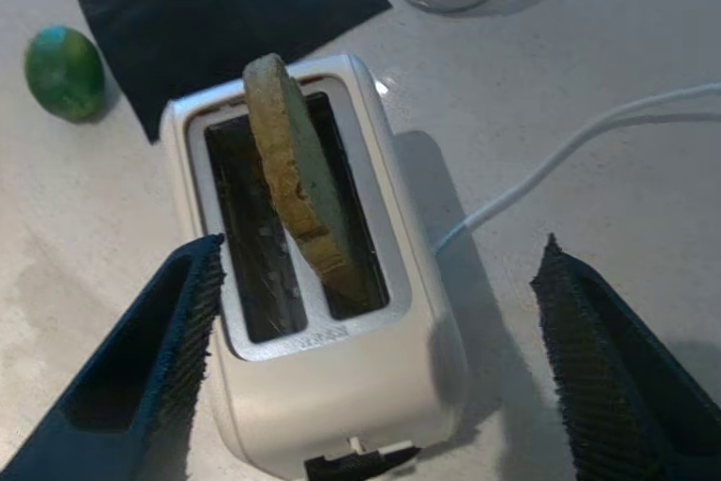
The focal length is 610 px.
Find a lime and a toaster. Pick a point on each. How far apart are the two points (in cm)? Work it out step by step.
Lime: pixel (66, 79), depth: about 49.7 cm
Toaster: pixel (334, 385), depth: about 29.1 cm
Difference in the image plane: about 30.5 cm
Depth difference = 49.7 - 29.1 = 20.6 cm
Distance = sqrt(difference in the image plane^2 + depth difference^2) = sqrt(30.5^2 + 20.6^2) = 36.8 cm
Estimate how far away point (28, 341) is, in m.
0.47
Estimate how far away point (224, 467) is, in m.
0.45
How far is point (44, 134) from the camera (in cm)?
52.9
